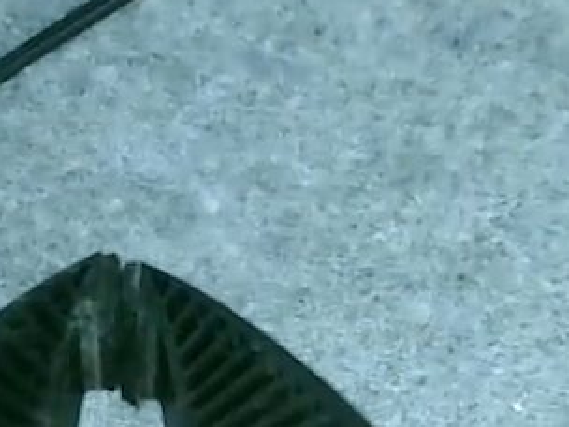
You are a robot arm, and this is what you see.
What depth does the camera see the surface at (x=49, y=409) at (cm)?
9.8 centimeters
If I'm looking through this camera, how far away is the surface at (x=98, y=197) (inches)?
6.9 inches
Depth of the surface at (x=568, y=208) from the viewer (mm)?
193 millimeters
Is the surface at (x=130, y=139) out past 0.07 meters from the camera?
yes
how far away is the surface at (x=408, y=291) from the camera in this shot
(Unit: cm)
19.6 centimeters
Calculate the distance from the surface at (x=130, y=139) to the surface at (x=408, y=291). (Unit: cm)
7.1 centimeters
